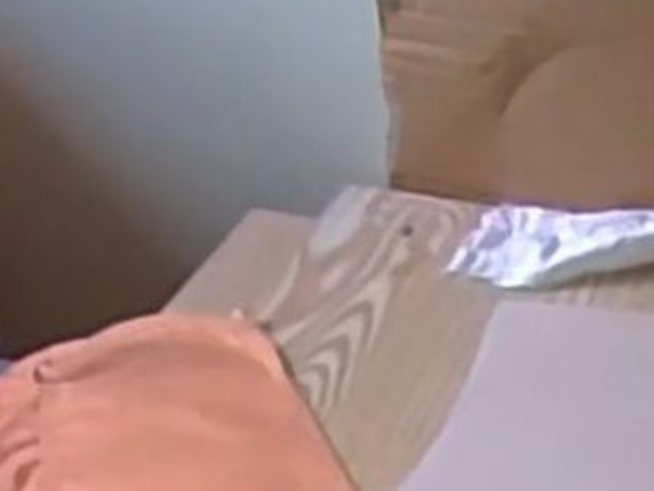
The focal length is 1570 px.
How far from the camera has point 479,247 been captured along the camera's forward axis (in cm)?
87.9

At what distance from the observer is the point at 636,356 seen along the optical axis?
2.352ft

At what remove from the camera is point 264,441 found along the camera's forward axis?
0.749 meters

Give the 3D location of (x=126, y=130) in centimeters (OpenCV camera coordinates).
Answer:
(-15.2, -8.7, 118.7)

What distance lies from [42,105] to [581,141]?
1.491 ft

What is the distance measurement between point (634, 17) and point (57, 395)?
360mm

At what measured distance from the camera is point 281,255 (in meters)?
0.905

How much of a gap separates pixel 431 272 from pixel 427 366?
83 mm

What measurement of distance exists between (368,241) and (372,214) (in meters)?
0.029

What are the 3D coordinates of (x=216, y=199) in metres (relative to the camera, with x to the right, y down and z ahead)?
(-0.086, -0.036, 1.212)

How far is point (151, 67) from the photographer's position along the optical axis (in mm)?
1178

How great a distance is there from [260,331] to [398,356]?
0.251 feet

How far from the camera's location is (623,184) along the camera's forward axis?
0.882 meters

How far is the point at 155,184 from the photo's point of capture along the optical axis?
3.941ft

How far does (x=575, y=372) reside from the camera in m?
0.711

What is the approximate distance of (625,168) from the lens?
0.875 meters

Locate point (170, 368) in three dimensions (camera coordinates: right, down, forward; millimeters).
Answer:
(-81, 64, 812)

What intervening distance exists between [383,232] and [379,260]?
0.028 meters
